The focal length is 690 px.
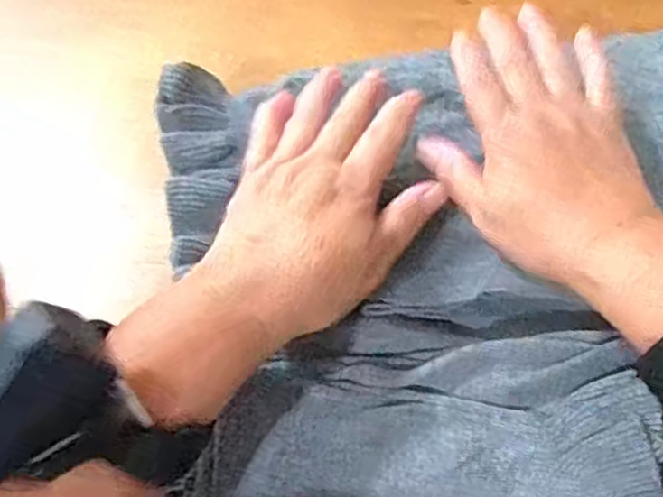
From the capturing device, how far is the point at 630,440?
0.276 metres

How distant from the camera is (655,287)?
25.7 cm

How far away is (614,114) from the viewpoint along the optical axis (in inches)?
13.29

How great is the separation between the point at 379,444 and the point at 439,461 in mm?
30

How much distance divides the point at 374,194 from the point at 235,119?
0.372 ft

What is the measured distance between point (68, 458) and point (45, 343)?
4.7 centimetres

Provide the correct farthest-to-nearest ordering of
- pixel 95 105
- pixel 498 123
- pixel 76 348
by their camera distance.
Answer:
pixel 95 105 > pixel 498 123 > pixel 76 348

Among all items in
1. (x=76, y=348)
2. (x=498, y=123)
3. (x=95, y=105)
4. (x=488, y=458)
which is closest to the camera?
(x=76, y=348)

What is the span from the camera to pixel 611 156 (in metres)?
0.315

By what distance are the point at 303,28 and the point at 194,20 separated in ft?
0.215

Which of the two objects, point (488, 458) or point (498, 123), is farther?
point (498, 123)

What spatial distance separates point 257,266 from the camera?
0.975 feet

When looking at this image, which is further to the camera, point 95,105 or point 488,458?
point 95,105

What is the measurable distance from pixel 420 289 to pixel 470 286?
25mm

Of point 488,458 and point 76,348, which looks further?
point 488,458

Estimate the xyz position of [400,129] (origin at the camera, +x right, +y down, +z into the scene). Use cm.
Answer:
(3.6, -5.6, 35.3)

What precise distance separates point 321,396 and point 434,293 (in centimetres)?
7.7

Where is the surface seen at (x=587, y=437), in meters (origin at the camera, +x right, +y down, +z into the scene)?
(0.114, 0.083, 0.284)

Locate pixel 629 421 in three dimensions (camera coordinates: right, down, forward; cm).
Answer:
(13.2, 7.5, 27.9)

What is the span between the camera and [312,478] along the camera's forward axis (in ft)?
1.028

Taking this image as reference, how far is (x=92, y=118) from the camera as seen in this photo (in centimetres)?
45.5

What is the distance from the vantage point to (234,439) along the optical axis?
1.058ft

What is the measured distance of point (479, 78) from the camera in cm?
35.8
